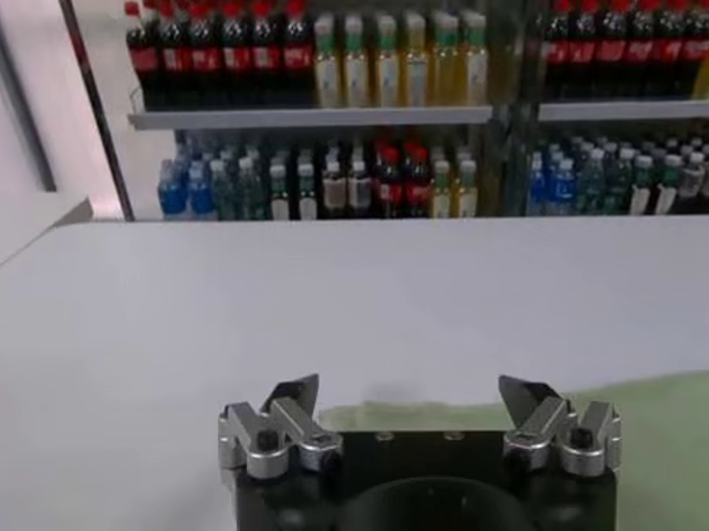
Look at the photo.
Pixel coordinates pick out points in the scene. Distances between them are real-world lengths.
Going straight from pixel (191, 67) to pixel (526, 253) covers 41.0 inches.
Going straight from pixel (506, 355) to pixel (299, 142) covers 48.9 inches.
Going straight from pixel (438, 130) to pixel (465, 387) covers 48.2 inches.
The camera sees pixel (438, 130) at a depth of 54.6 inches.
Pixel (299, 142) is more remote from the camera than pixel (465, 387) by 45.7 inches.
